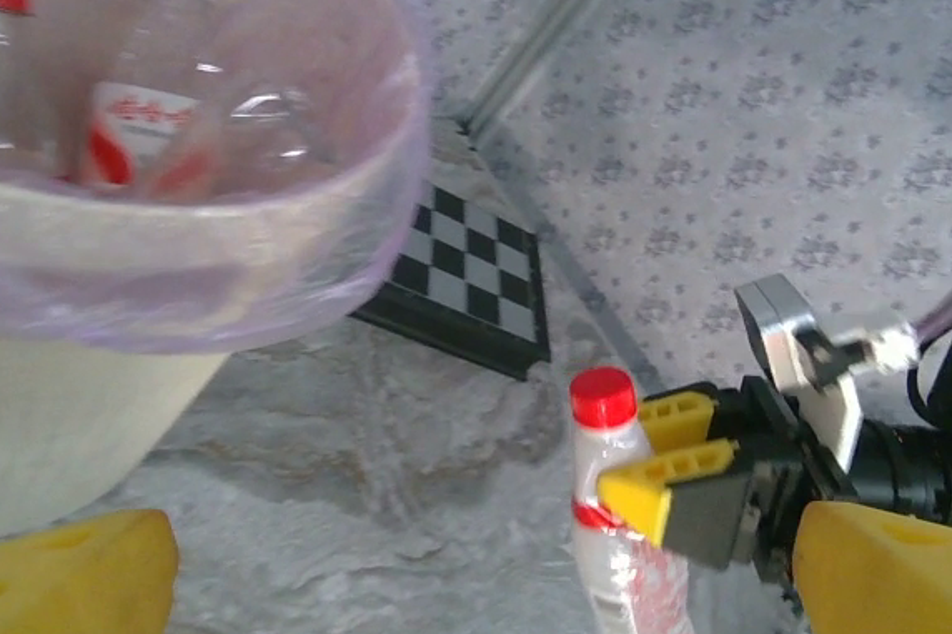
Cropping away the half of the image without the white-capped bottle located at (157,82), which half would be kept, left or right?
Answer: Left
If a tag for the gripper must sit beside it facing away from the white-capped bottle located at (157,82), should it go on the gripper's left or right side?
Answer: Right
